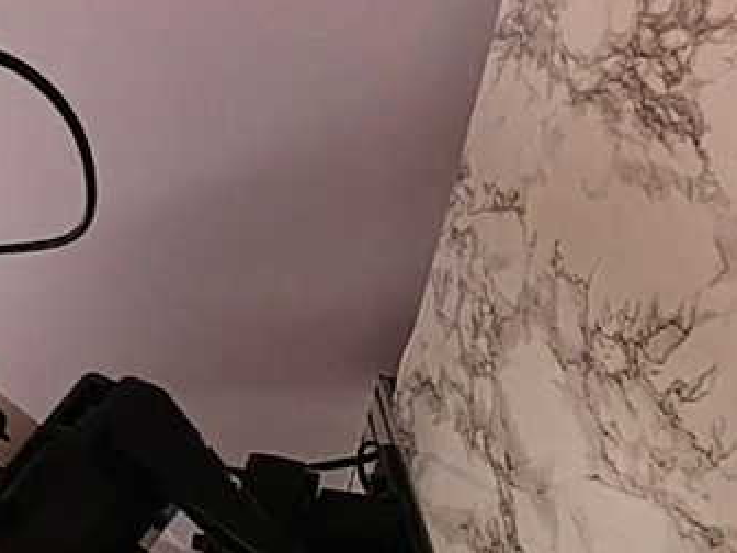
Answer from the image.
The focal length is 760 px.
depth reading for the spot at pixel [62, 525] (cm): 19.4
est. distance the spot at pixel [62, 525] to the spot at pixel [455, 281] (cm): 42.1
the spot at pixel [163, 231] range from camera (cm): 69.3
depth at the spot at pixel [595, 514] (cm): 29.9
